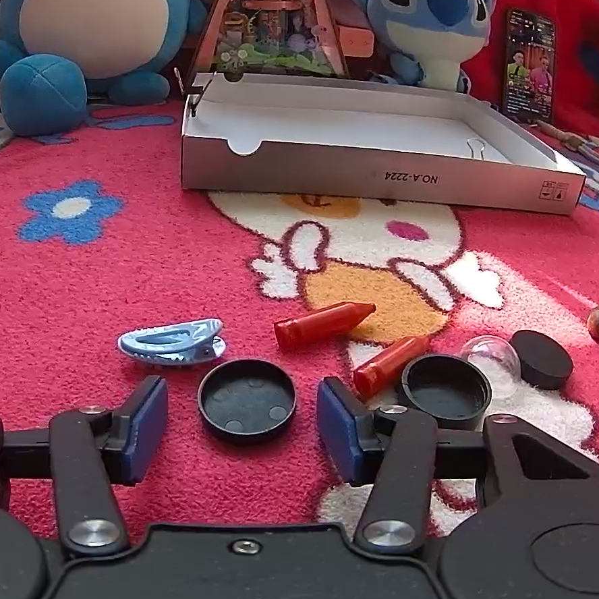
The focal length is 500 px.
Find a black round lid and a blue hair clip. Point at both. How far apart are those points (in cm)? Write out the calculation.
Black round lid: pixel (247, 398), depth ≈ 16.6 cm
Blue hair clip: pixel (173, 343), depth ≈ 18.3 cm
Offset in the image plane ≈ 3.2 cm
Depth offset = 18.3 - 16.6 = 1.7 cm
Total distance = sqrt(offset in the image plane^2 + depth offset^2) = sqrt(3.2^2 + 1.7^2) = 3.6 cm
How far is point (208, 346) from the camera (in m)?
0.184
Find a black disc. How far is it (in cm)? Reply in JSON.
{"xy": [542, 358], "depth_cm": 19.0}
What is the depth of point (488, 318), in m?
0.223
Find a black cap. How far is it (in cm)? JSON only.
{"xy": [446, 387], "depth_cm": 17.0}
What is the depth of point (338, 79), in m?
0.501
